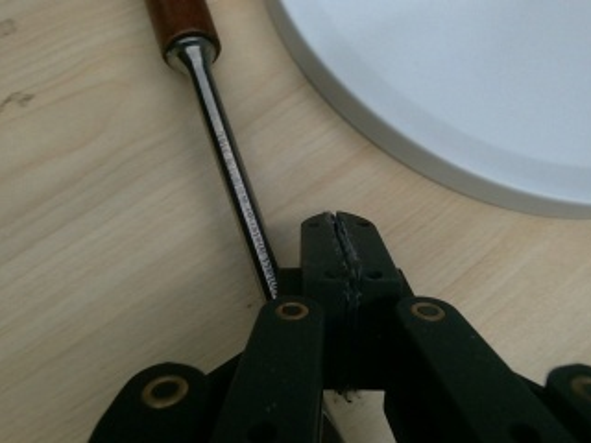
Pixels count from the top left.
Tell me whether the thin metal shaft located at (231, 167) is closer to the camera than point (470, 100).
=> yes
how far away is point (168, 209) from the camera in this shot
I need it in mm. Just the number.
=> 115
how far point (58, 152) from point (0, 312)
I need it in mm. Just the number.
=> 47
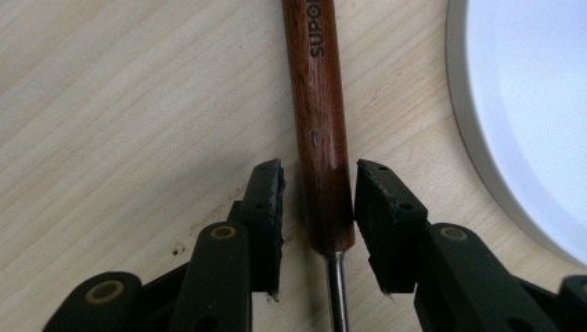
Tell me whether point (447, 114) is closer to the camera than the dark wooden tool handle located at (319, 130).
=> no
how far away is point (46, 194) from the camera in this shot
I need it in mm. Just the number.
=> 119
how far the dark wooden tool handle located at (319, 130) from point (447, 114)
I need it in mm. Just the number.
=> 59
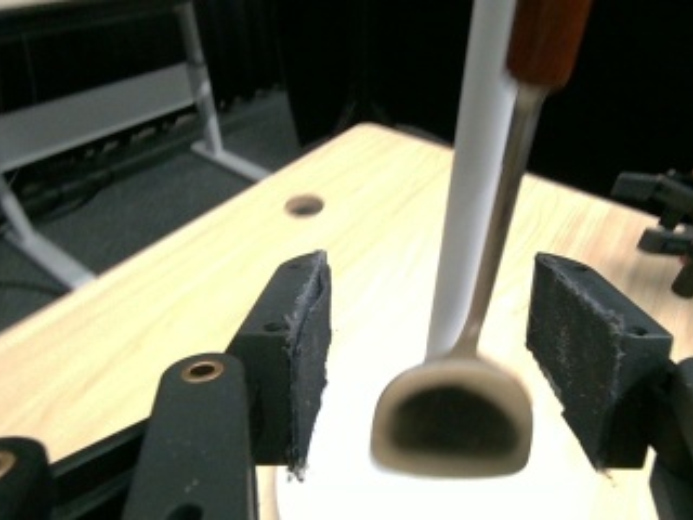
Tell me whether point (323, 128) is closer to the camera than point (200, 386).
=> no
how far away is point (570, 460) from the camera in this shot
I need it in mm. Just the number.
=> 334
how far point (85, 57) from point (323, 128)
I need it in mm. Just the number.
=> 1024
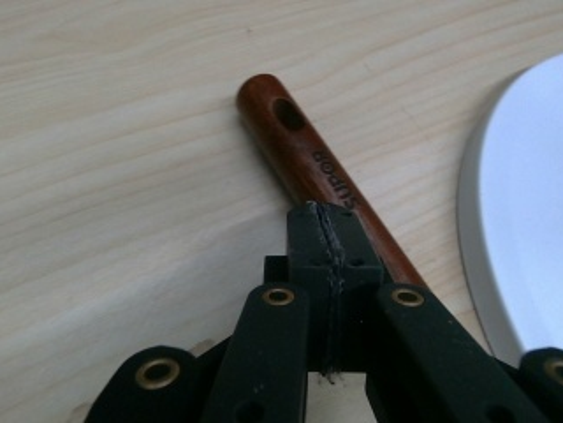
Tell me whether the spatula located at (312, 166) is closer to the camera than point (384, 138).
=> yes
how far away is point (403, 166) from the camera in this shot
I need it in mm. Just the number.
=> 138
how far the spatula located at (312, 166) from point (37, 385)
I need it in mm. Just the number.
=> 91
